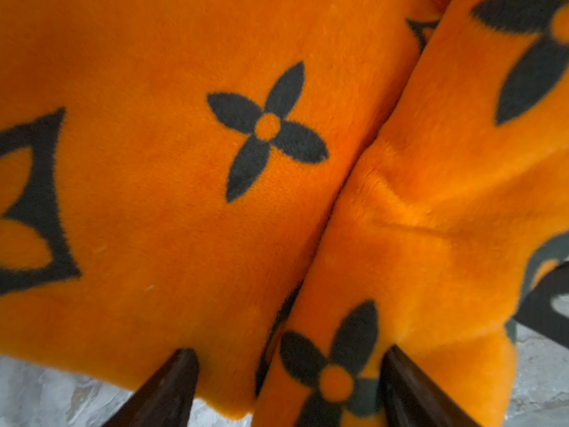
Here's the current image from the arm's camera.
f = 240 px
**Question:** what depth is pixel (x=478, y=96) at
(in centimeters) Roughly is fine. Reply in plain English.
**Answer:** Approximately 8cm.

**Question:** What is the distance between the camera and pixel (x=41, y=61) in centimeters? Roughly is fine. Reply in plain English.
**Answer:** Depth: 8cm.

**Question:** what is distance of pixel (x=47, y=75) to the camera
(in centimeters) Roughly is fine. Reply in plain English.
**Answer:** Maybe 8cm.

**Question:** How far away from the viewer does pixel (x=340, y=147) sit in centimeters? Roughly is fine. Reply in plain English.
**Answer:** Close to 10cm.

